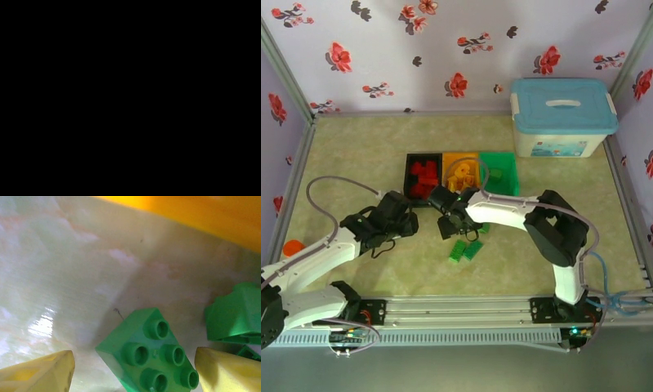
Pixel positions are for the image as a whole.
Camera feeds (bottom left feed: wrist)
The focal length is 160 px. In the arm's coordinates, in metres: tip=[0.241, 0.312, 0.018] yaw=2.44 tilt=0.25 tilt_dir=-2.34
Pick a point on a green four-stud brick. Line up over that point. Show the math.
Green four-stud brick: at (153, 353)
Going straight down, the gripper lands at: (134, 356)
Error right in the picture: about 0.008 m
Error up in the picture: about 0.014 m
Picture right, in the arm's axes = (cos(yaw), sin(yaw)) = (cos(2.44), sin(2.44)) = (-0.764, 0.645)
Picture up, in the arm's axes = (-sin(yaw), cos(yaw)) = (-0.645, -0.764)
Move = error right * picture right + error up * picture up = 0.008 * (-0.764, 0.645) + 0.014 * (-0.645, -0.764) = (-0.015, -0.006) m
New position = tip + move = (0.241, 0.312) + (-0.015, -0.006) = (0.226, 0.306) m
Distance to move = sqrt((-0.015)^2 + (-0.006)^2) = 0.016 m
Lined up to begin with (within 0.02 m)? 0.016 < 0.02, so yes
